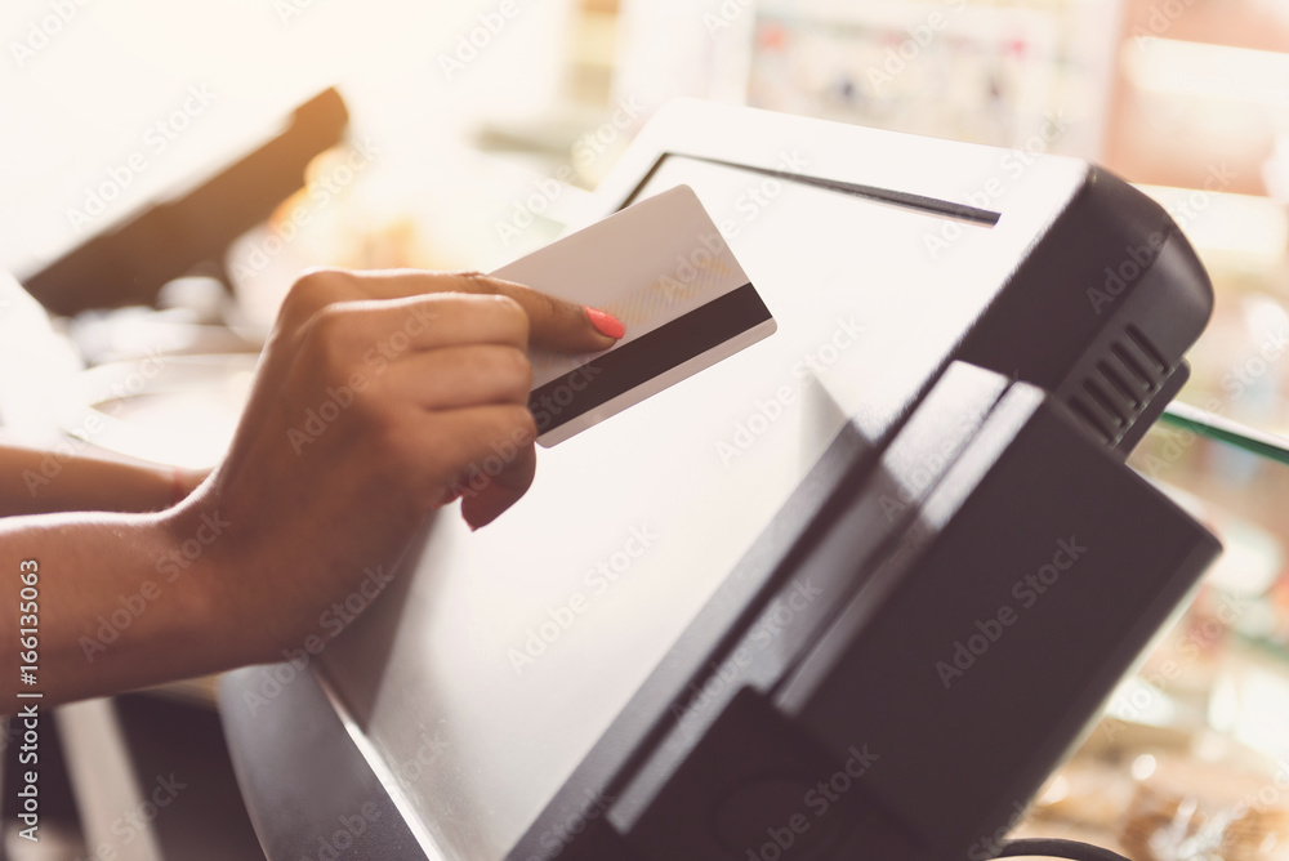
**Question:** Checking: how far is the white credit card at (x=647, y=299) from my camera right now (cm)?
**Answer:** Looks like 44.9 centimetres.

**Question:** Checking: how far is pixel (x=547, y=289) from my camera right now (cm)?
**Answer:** Looks like 45.2 centimetres.

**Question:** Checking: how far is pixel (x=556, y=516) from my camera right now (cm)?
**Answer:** Looks like 50.3 centimetres.

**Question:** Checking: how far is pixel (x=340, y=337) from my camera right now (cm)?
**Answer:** Looks like 43.0 centimetres.

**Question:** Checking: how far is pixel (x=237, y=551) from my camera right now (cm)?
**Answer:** Looks like 47.4 centimetres.

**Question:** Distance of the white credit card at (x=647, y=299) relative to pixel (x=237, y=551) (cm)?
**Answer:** The distance is about 16.0 centimetres.

